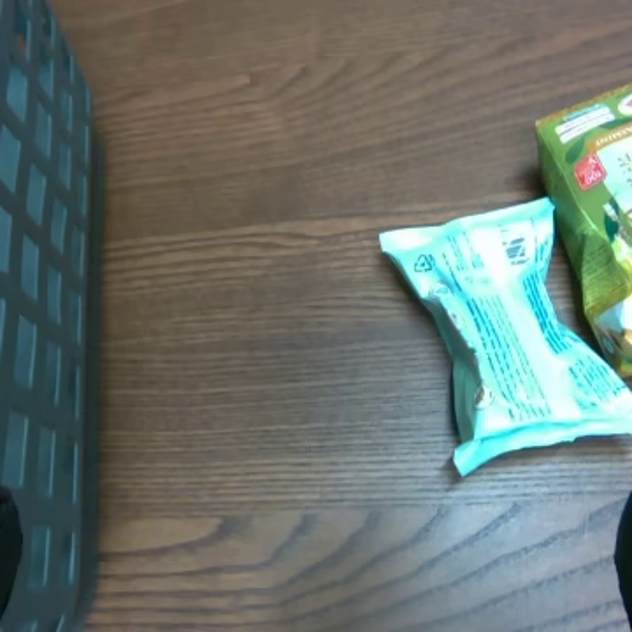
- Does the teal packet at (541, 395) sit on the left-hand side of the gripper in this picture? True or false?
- false
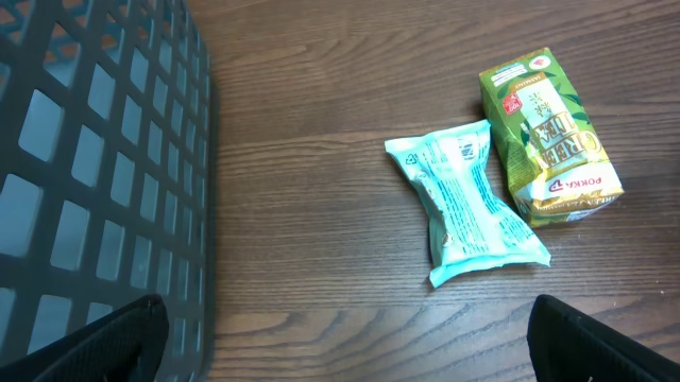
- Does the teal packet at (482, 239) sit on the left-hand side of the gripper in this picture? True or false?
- false
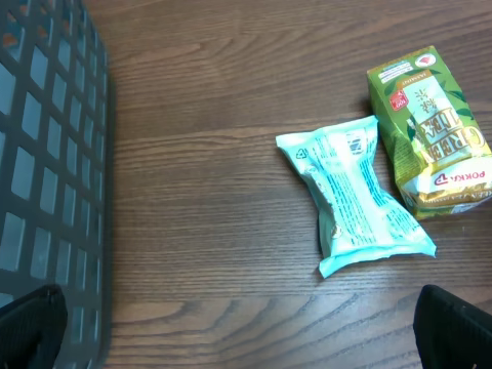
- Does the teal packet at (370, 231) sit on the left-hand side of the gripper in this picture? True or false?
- false
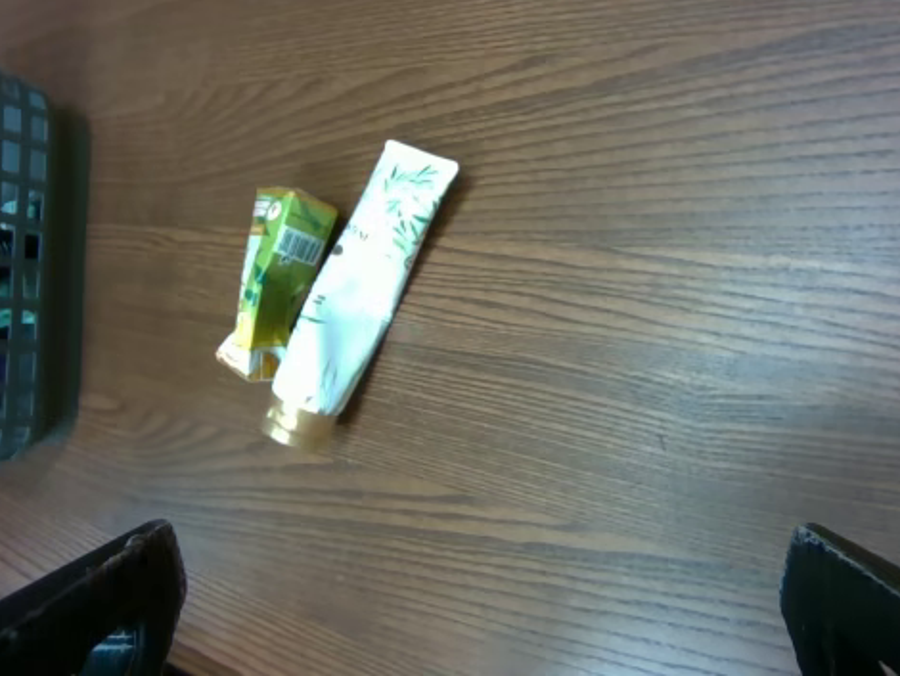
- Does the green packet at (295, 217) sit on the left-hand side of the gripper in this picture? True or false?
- true
